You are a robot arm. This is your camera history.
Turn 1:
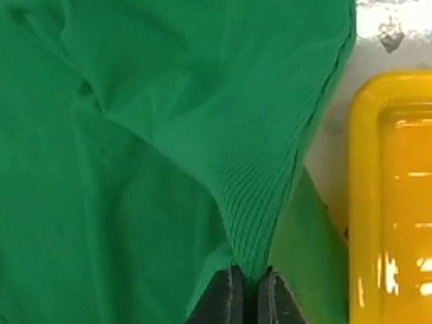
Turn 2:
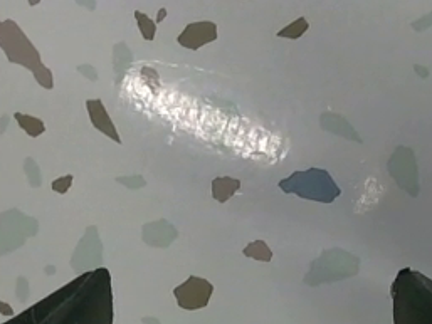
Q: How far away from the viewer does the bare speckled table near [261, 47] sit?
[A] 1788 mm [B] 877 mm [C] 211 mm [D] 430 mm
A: C
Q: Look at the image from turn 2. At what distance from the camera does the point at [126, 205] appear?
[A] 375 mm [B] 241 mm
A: B
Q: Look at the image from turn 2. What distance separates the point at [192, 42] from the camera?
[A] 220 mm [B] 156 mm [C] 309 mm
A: A
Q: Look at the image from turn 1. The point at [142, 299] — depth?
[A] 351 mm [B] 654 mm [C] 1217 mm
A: A
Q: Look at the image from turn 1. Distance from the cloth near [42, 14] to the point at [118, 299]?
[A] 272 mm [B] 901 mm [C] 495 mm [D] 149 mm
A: D
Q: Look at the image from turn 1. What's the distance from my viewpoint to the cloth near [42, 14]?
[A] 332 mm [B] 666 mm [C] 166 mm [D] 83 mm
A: A
